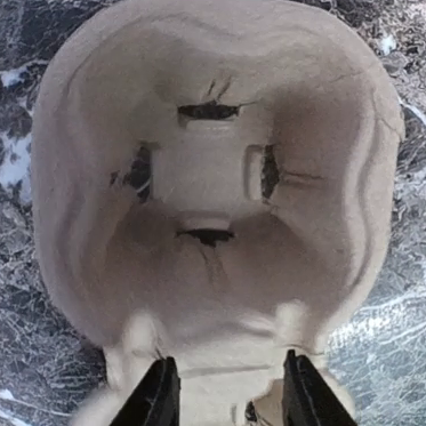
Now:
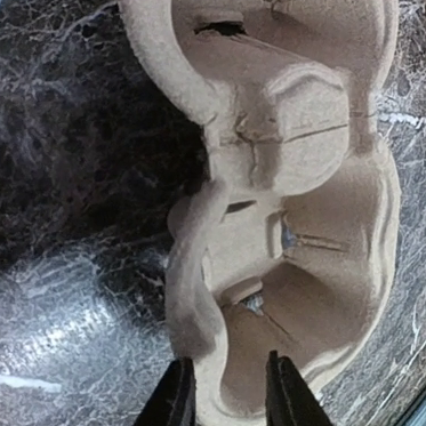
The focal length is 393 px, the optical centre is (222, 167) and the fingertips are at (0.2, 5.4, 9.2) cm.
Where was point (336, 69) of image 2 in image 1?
[293, 301]
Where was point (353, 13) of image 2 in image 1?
[331, 243]
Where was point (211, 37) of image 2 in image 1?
[186, 244]
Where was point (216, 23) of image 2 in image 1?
[196, 229]
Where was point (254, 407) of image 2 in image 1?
out of view
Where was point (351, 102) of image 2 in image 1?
[298, 338]
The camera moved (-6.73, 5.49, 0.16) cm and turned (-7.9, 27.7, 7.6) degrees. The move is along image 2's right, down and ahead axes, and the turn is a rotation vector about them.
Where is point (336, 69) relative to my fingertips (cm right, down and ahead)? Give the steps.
In image 1: (293, 301)
Lens distortion: small
Corrected for the turn = (293, 301) rotated by (7.9, -27.7, -7.6) degrees = (113, 247)
Disparity in x = 113 − 336 = -223 px
Pixels from centre = 113 − 222 = -109 px
Depth = (focal length × move right − pixels from centre × move ahead) / disparity = (393 × (-6.73) − (-109) × 0.16) / (-223) = (-2644.89 − (-17.44)) / (-223) = -2627.45 / (-223) = 11.8 cm
Right of the camera ≈ 3.6 cm
Down from the camera ≈ -3.1 cm
Offset = (right, down, depth) − fingertips = (3.6, -3.1, 11.8) − (0.2, 5.4, 9.2) = (3.4, -8.5, 2.6) cm
Is that point where the fingertips would close? no
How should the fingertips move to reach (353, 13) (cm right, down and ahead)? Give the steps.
In image 1: (331, 243)
Lens distortion: large, but it has little effect on this depth
Corrected for the turn = (331, 243) rotated by (7.9, -27.7, -7.6) degrees = (142, 184)
Disparity in x = 142 − 353 = -211 px
Pixels from centre = 142 − 222 = -80 px
Depth = (focal length × move right − pixels from centre × move ahead) / disparity = (393 × (-6.73) − (-80) × 0.16) / (-211) = (-2644.89 − (-12.8)) / (-211) = -2632.09 / (-211) = 12.5 cm
Right of the camera ≈ 4.6 cm
Down from the camera ≈ -5.4 cm
Offset = (right, down, depth) − fingertips = (4.6, -5.4, 12.5) − (0.2, 5.4, 9.2) = (4.4, -10.8, 3.3) cm
Is that point where the fingertips would close? no
